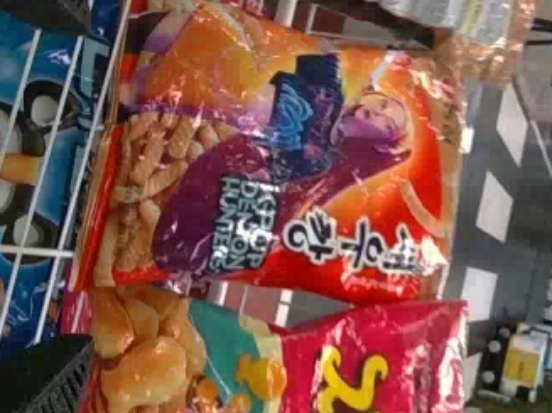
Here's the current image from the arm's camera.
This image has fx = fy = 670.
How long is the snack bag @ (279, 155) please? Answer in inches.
7.9 inches
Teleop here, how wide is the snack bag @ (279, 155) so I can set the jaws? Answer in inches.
5.4 inches
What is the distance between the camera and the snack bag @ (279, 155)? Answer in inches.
13.9 inches
